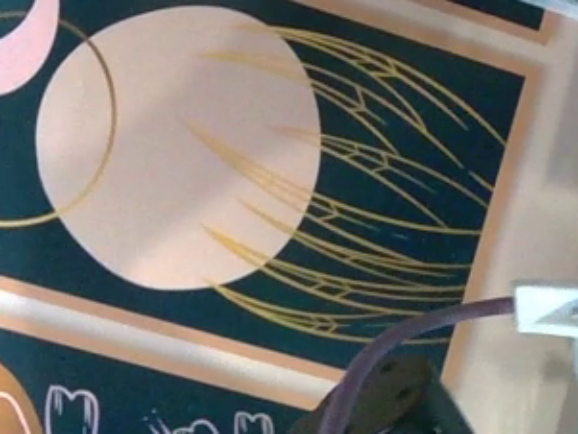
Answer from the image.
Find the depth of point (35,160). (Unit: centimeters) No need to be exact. 65
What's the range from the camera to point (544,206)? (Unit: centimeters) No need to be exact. 71
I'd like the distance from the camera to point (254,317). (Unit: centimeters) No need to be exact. 68
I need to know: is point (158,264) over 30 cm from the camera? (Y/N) Y
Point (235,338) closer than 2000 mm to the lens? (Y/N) Y
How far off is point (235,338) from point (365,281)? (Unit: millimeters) 129
